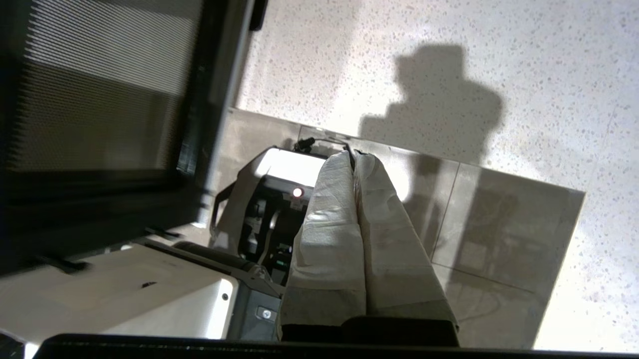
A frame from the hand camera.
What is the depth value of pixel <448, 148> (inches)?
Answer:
14
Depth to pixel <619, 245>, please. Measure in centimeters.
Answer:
32
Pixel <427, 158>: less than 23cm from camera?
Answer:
Nope.
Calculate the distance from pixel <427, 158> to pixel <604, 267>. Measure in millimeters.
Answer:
211
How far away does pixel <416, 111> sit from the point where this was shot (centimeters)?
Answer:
36
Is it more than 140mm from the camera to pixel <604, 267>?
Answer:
Yep.
